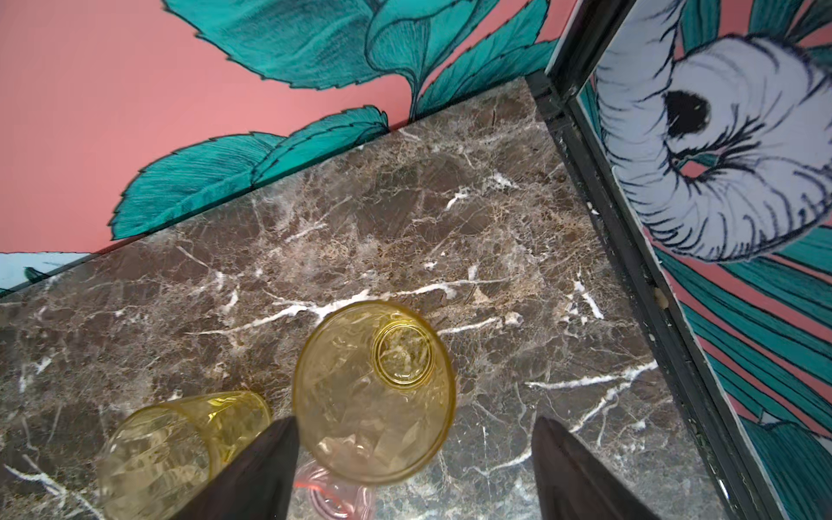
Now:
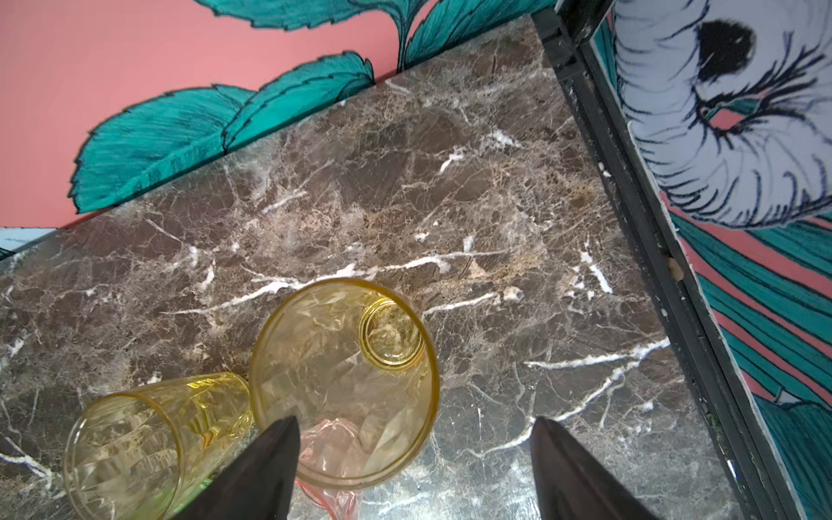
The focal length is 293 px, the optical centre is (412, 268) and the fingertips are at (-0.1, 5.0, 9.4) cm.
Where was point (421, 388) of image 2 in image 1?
[433, 403]
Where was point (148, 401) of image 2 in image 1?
[183, 412]
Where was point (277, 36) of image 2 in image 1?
[309, 94]
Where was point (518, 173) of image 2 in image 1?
[516, 211]
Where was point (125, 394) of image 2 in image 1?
[159, 406]
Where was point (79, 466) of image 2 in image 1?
[101, 480]
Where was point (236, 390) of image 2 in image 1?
[254, 407]
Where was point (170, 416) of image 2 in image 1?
[201, 428]
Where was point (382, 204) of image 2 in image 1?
[394, 236]
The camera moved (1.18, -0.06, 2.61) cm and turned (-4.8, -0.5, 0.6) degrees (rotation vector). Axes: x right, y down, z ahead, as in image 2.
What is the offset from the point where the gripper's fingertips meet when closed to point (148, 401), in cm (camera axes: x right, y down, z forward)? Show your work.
Match in image 1: (183, 412)
Lens distortion: small
With the camera's turn undone = (183, 412) rotated by (4.8, 0.5, -0.6) degrees = (197, 384)
Parallax in x = 197 − 148 = 49 px
Pixels from centre = 197 − 412 = -215 px
Depth = (focal length × move right − pixels from centre × move ahead) / parallax = (293 × 1.18 − (-215) × 2.61) / 49 = (345.74 − (-561.15)) / 49 = 906.89 / 49 = 18.5 cm
Right of the camera ≈ -16.7 cm
Down from the camera ≈ 7.9 cm
From the fingertips = (right, down, depth) − fingertips = (-16.7, 7.9, 18.5) − (-0.1, 5.0, 9.4) = (-16.6, 2.9, 9.1) cm
If I closed now, would that point be between the fingertips? no
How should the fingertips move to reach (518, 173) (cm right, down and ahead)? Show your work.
Match in image 1: (516, 211)
Lens distortion: small, but non-square pixels can throw off triangulation
Depth by eye ≈ 26.0 cm
Right of the camera ≈ 9.4 cm
Down from the camera ≈ -7.9 cm
From the fingertips = (right, down, depth) − fingertips = (9.4, -7.9, 26.0) − (-0.1, 5.0, 9.4) = (9.5, -12.9, 16.6) cm
If I closed now, would that point be between the fingertips? no
